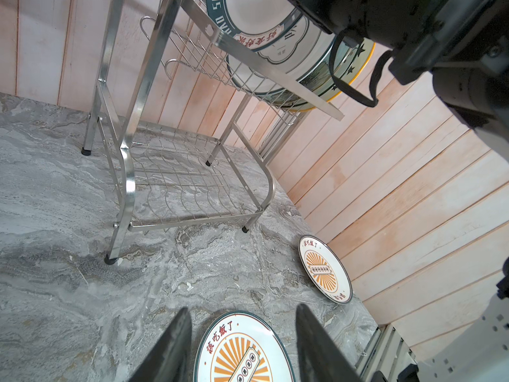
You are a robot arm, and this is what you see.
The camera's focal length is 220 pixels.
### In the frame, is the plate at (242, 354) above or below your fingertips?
below

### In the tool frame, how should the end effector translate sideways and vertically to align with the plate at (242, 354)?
left: 4 mm and down: 290 mm

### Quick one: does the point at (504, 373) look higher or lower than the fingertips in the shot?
lower

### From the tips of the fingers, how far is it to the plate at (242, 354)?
about 322 mm

